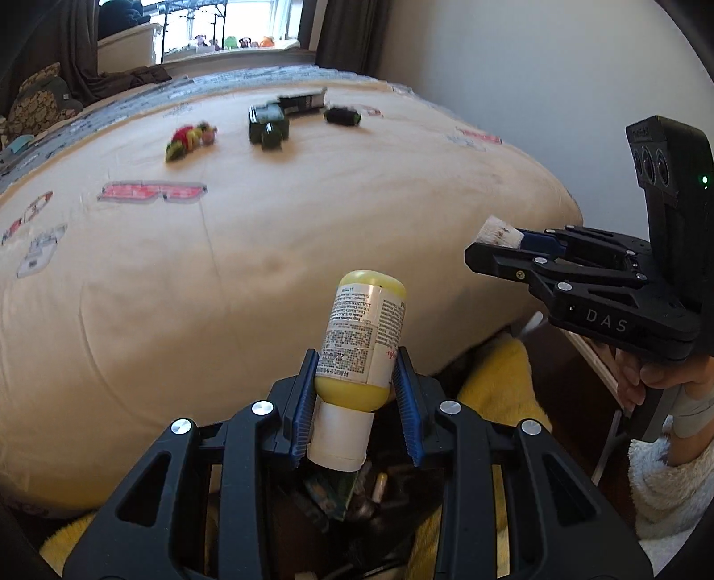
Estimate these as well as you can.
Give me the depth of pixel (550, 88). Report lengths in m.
Roughly 0.745 meters

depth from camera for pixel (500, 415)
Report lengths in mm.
Roughly 417 millimeters

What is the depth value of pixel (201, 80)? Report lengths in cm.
Roughly 66.5 centimeters

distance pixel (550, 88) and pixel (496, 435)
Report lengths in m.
Roughly 1.412 meters

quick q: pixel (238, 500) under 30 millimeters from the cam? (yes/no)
No

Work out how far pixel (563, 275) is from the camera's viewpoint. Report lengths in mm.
Roughly 102 millimeters

